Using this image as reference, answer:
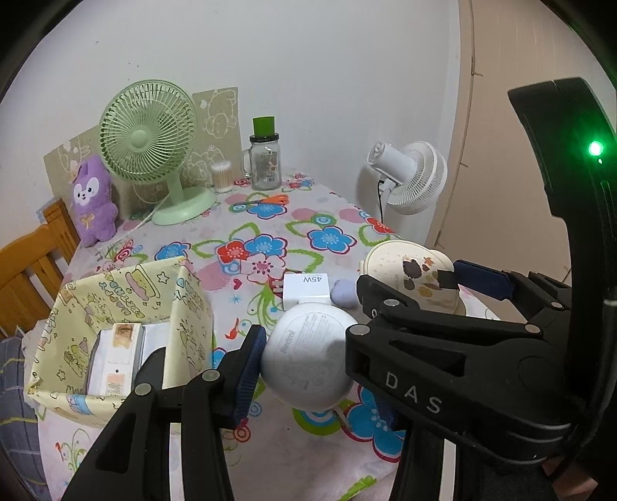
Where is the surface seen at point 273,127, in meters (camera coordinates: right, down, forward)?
(-0.089, -0.334, 0.482)

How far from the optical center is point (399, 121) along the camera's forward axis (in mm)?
782

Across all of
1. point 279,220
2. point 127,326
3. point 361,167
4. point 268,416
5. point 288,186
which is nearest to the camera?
point 268,416

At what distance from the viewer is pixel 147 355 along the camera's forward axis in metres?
0.218

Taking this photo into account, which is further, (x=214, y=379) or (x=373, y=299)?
(x=373, y=299)

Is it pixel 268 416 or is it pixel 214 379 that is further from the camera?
pixel 268 416

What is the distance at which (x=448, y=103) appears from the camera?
79.7 cm

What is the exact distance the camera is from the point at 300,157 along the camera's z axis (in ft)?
2.317

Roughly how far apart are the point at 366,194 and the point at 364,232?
0.593m

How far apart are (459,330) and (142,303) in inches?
11.54

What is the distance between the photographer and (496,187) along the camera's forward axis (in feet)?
2.661

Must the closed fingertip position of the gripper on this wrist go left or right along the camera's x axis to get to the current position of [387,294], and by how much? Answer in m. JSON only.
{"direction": "right", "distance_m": 0.038}

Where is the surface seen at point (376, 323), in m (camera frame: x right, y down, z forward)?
(0.026, 0.021, 0.091)

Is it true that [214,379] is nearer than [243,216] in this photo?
Yes

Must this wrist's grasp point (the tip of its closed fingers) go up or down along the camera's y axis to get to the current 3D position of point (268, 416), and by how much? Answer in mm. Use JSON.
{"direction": "down", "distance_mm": 104}

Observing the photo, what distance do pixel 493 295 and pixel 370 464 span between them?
0.174 metres

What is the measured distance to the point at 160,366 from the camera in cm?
18.7

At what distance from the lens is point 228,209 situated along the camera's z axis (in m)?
0.495

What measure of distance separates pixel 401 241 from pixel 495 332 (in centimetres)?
11.8

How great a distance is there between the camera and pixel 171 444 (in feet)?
0.502

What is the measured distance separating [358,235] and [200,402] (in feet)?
1.277

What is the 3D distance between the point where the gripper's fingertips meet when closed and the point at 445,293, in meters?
0.095

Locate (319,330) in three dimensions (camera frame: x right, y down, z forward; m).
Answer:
(0.004, 0.027, 0.104)

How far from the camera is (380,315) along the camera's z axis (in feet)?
0.310

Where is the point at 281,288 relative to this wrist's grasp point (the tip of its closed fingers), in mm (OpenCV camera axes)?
(-39, -9, 182)

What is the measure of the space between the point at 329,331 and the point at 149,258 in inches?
16.10

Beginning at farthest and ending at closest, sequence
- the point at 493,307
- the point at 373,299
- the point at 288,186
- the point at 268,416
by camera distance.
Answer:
the point at 493,307
the point at 288,186
the point at 268,416
the point at 373,299
